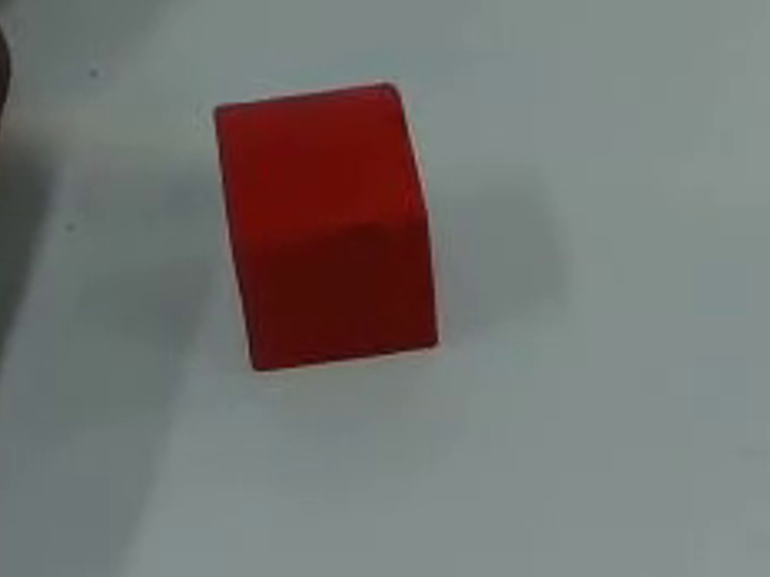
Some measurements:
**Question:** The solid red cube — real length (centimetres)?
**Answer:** 6.5

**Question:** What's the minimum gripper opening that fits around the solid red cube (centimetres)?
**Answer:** 4.6

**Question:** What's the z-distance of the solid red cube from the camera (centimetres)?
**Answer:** 48.5

